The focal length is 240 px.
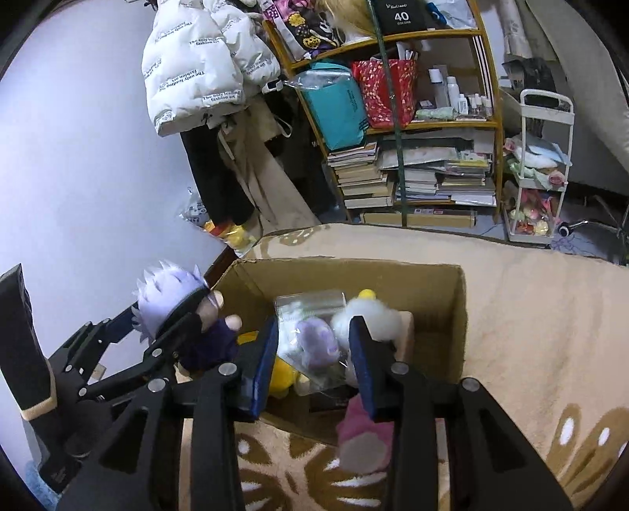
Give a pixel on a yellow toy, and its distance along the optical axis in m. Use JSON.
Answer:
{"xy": [283, 374], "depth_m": 0.234}

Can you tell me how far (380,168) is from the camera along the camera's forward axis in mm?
857

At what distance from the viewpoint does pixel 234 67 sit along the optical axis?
50.0 centimetres

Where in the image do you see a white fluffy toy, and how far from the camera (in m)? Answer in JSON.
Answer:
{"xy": [374, 318], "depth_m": 0.181}

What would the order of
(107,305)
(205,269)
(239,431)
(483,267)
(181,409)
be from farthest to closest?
(205,269) → (107,305) → (483,267) → (239,431) → (181,409)

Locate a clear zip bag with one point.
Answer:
(311,334)

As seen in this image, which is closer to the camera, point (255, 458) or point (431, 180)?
point (255, 458)

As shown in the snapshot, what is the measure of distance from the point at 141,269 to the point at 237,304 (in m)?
0.90

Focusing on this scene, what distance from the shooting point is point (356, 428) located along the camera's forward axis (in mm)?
91

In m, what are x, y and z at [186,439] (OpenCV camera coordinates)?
(-0.185, 0.259, 0.244)

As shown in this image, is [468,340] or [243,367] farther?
[468,340]

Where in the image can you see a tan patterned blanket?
[531,315]

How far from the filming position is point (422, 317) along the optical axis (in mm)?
224

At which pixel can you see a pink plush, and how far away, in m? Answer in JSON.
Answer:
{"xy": [362, 429], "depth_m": 0.088}

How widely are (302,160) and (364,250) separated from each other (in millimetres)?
757

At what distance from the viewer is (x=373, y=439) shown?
0.267 feet

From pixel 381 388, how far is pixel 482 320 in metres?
0.23

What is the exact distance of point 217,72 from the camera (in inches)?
18.59

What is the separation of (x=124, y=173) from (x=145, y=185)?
0.400 feet

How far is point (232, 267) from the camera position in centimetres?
27.4

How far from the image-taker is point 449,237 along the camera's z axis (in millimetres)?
338

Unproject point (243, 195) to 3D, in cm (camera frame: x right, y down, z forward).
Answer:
(-28.8, -26.8, 94.9)
